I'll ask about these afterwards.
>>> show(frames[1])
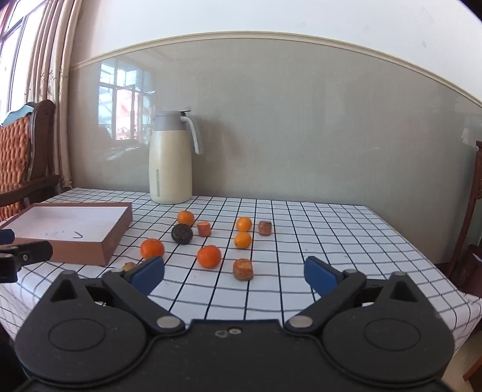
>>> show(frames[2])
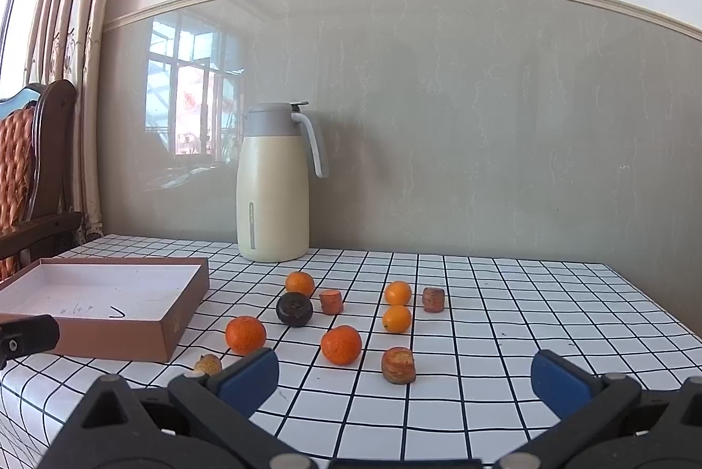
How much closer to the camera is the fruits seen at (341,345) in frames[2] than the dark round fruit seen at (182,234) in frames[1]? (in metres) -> 0.07 meters
